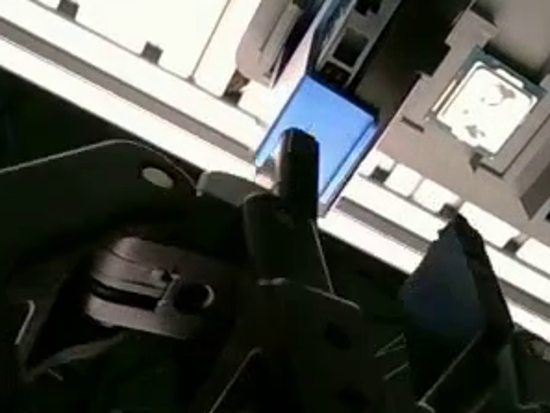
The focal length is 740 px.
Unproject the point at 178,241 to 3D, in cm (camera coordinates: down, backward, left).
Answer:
(0.5, -10.7, 1.4)

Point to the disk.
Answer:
(328, 128)

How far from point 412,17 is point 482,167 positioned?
176mm

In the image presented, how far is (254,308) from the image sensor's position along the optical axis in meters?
0.097

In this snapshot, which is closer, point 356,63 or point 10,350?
point 10,350

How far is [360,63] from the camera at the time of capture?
172 millimetres

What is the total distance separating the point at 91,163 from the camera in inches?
4.21

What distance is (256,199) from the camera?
0.395 feet

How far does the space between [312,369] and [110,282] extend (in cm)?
3.7

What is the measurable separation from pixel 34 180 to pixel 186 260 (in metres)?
0.023

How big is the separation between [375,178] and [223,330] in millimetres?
256

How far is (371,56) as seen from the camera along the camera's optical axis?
17.1 centimetres

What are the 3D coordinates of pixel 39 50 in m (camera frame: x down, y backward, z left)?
(-0.069, -0.340, 0.105)

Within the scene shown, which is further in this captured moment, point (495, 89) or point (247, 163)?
point (247, 163)

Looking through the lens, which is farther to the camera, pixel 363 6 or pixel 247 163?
pixel 247 163

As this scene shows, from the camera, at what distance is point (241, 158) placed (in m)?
0.355

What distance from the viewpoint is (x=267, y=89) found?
0.339 metres

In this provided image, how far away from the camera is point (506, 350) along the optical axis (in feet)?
0.382
